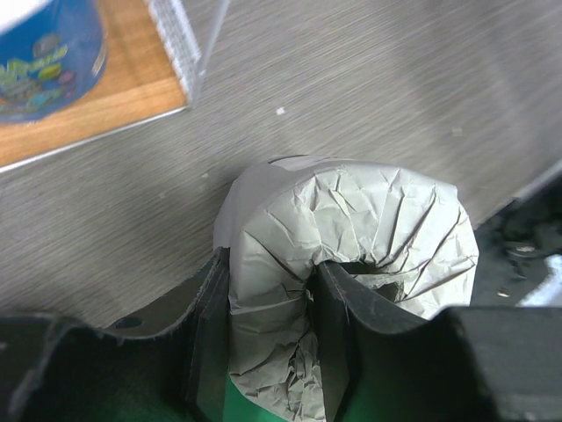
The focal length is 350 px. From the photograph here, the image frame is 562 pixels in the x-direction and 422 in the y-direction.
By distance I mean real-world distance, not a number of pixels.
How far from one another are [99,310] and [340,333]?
0.699 feet

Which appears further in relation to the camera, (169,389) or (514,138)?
(514,138)

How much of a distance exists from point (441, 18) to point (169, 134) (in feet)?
0.93

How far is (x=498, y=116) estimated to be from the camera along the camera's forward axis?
359 millimetres

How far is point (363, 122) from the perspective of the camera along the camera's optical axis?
0.30 meters

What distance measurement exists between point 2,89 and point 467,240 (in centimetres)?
21.4

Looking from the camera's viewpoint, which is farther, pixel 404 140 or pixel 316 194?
pixel 404 140

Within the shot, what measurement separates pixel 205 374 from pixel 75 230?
0.19m

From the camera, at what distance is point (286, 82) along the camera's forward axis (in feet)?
0.92

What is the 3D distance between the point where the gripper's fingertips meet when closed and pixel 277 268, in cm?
2.9

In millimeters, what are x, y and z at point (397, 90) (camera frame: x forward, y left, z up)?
(316, -106, 112)

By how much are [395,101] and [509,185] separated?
166 mm

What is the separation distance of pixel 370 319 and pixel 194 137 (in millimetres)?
216

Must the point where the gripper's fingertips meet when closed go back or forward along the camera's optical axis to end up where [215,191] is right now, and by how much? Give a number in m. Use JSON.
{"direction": "forward", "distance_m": 0.113}

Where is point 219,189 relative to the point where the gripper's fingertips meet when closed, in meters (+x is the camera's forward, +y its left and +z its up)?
(0.114, 0.044, 0.036)

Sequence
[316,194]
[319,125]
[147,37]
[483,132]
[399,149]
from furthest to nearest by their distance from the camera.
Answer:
[483,132] > [399,149] > [319,125] > [147,37] > [316,194]

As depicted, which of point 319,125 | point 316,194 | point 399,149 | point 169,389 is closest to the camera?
point 169,389

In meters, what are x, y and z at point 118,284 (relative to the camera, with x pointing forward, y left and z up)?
(0.240, 0.115, -0.050)

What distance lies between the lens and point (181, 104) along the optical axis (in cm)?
23.9

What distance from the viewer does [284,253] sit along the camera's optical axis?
11.9cm

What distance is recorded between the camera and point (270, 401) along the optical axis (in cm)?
12.6

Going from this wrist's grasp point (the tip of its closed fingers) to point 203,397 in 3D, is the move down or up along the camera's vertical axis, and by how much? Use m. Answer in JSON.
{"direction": "down", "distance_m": 0.025}

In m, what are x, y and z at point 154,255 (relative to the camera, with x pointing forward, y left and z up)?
(0.248, 0.092, -0.031)

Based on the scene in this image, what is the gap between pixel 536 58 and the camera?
377 millimetres

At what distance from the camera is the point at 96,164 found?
0.770 feet

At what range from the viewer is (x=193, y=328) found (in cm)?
7.2

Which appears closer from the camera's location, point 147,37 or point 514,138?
point 147,37
